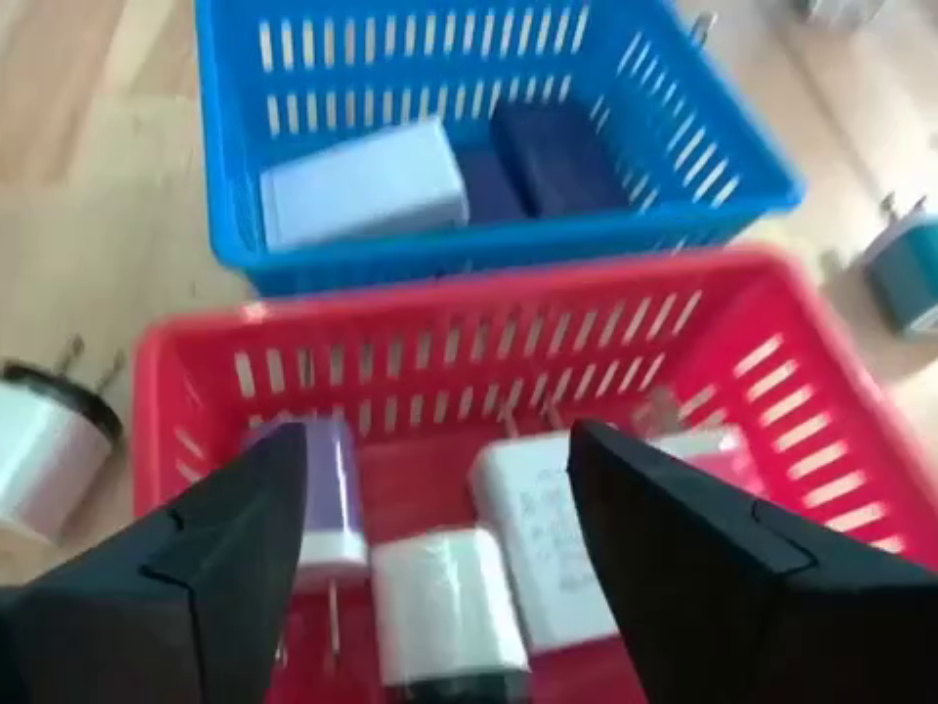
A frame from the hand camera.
Operator: Figure out whether the flat white block @ (554, 513) lies left or right of the hand.
Robot: right
Operator: Can you confirm the jaws are lined up with the purple-and-white block @ (323, 497) to within 18mm?
Robot: No.
Operator: wrist camera vertical offset from the gripper's centerline to the white cylinder-shaped plug
I need it in mm. Number only. Count up as positive.
Robot: -40
Operator: What direction, left or right, puts the gripper in line with the pale lavender block @ (362, 184)?
Robot: left
Operator: What's the remaining forward stroke to the pale lavender block @ (362, 184), in mm? Number only.
Robot: 105
